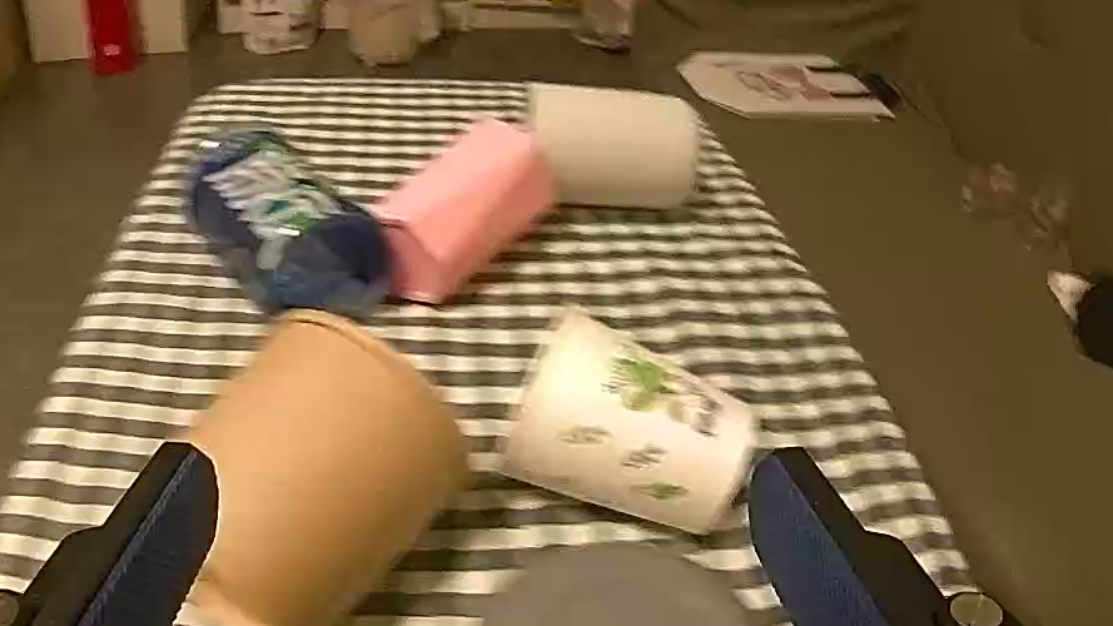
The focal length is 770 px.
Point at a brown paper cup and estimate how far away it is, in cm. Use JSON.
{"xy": [332, 450], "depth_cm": 21.2}
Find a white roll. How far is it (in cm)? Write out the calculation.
Position in the image: (624, 150)
Edge pixels: (607, 205), (616, 90)
Size in the image = √((616 − 607)² + (205 − 90)²) = 115 px
Actual size ≈ 6.7 cm
Distance from the camera = focal length × actual size ÷ size in the image = 770 × 6.7 ÷ 115 = 44.9 cm
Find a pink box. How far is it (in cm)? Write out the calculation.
Position in the image: (478, 195)
Edge pixels: (423, 166), (495, 255)
Size in the image = √((495 − 423)² + (255 − 166)²) = 114 px
Actual size ≈ 5.7 cm
Distance from the camera = focal length × actual size ÷ size in the image = 770 × 5.7 ÷ 114 = 38.5 cm
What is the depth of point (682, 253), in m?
0.431
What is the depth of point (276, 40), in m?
1.943
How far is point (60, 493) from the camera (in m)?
0.265
